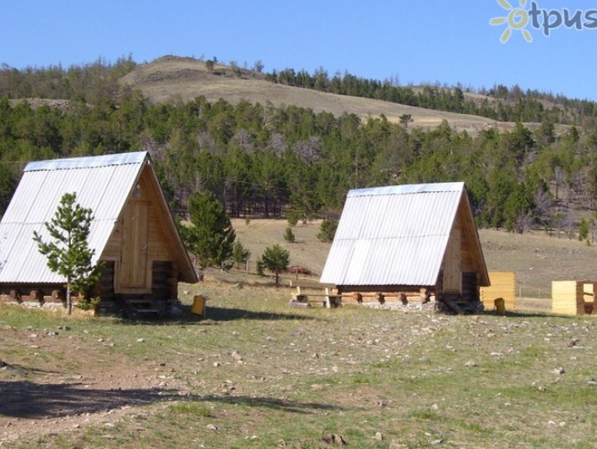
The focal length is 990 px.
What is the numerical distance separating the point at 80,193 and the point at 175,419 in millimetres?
18237

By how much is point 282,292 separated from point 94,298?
19.5 m

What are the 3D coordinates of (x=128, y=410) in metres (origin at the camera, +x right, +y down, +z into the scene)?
(-2.31, 2.53, 13.53)

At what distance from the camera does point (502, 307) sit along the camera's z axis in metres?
39.2

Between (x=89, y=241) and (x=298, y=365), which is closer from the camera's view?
(x=298, y=365)

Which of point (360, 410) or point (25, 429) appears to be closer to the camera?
point (25, 429)

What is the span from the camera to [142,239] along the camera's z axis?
99.1 ft

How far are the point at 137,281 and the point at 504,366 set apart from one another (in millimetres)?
12754

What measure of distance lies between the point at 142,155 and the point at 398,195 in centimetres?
1399

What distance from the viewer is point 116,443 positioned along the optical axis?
11338 millimetres

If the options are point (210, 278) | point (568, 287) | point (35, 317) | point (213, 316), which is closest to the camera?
point (35, 317)

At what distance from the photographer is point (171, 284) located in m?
31.2

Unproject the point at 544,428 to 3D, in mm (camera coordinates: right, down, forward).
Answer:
(3574, 2960, 14405)

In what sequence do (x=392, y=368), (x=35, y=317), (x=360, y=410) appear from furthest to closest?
1. (x=35, y=317)
2. (x=392, y=368)
3. (x=360, y=410)

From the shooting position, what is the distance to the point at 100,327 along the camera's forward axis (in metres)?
24.5

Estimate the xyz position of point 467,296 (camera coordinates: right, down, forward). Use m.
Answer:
(6.82, 2.90, 40.03)

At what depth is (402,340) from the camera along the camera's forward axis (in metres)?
26.4

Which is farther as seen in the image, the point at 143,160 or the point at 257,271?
the point at 257,271

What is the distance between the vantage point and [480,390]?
1775cm

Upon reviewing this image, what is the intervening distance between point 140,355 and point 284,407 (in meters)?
5.94

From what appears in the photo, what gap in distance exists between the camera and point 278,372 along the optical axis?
63.4ft

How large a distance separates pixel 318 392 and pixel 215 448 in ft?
17.2

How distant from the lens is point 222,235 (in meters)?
55.8
